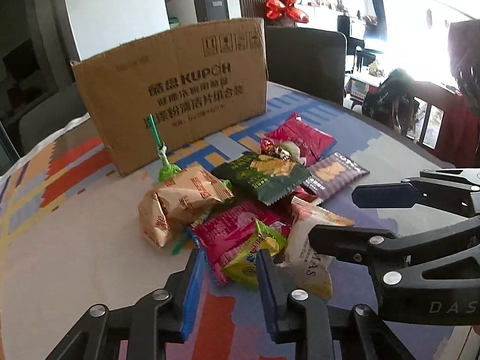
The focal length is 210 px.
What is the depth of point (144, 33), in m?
0.947
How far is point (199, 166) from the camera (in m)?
0.194
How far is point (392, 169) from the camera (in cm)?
20.1
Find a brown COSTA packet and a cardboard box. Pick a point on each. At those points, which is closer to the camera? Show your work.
Brown COSTA packet: pixel (168, 208), depth ≈ 15.4 cm
Cardboard box: pixel (199, 77), depth ≈ 21.4 cm
Compare the depths: 15.4 < 21.4
Closer to the camera: brown COSTA packet
